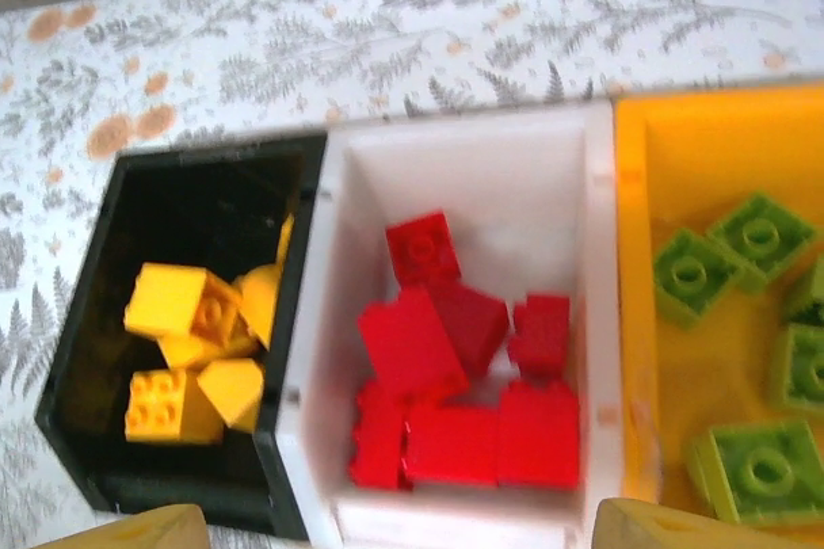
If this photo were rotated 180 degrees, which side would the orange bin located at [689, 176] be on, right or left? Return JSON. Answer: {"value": "left"}
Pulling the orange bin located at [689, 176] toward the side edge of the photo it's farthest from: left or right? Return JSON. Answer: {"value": "left"}
